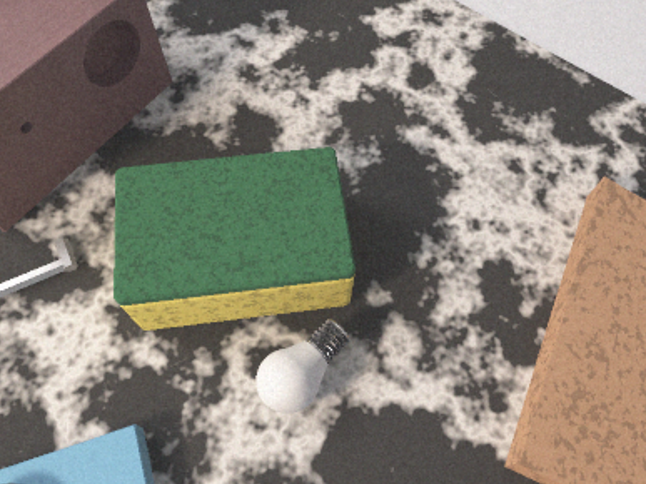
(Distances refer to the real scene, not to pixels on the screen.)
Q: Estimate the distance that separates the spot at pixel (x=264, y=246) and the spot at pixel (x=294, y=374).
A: Approximately 2.0 inches
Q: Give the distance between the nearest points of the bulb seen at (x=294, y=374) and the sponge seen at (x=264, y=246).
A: Approximately 0.4 inches
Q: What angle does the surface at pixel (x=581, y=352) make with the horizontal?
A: Approximately 14°
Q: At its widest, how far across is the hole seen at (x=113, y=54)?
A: Approximately 1.3 inches
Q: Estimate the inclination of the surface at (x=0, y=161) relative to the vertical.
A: Approximately 0°
